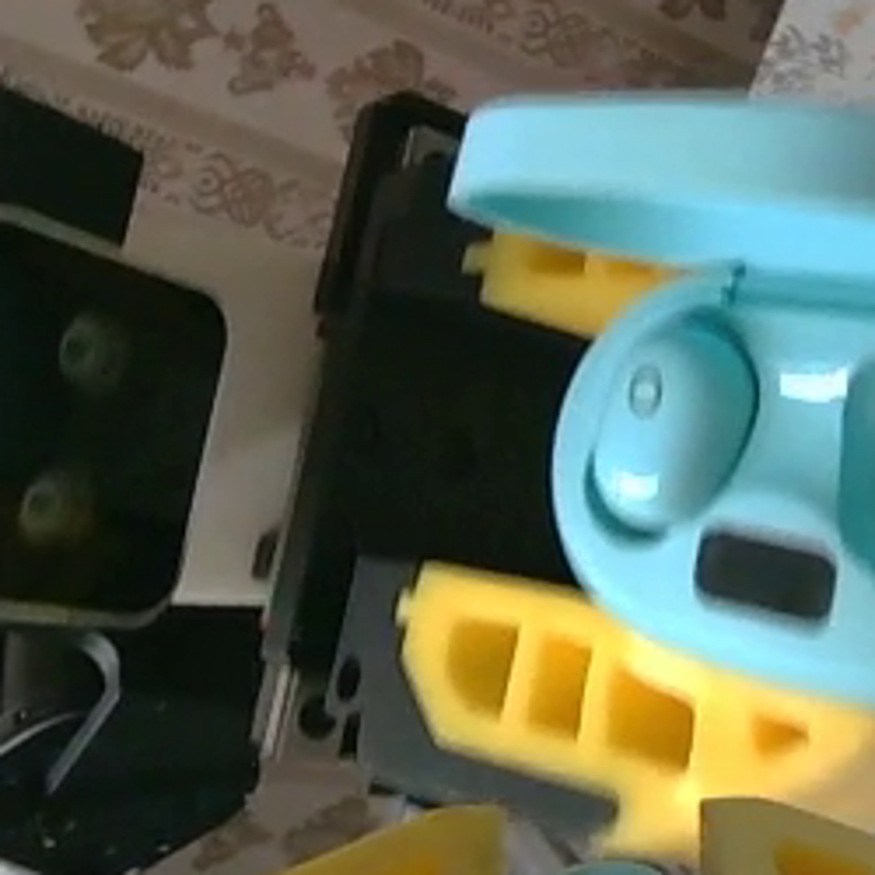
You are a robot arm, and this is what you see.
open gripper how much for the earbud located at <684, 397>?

15 mm.

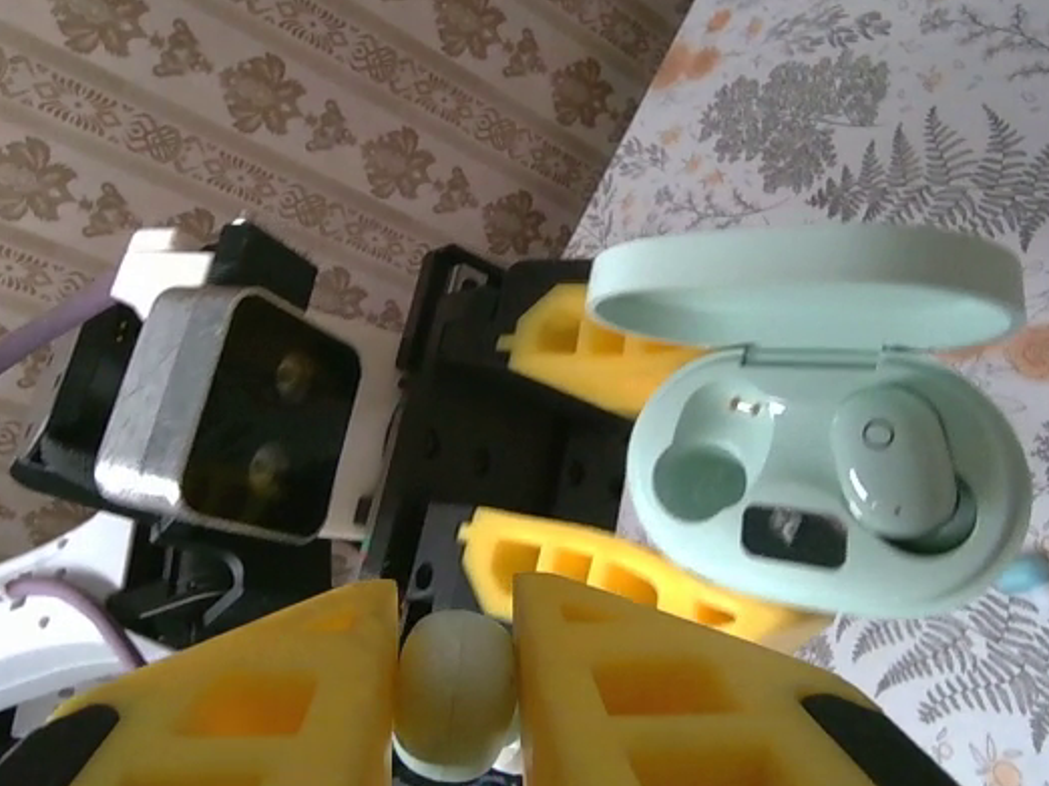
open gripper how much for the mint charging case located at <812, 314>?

56 mm.

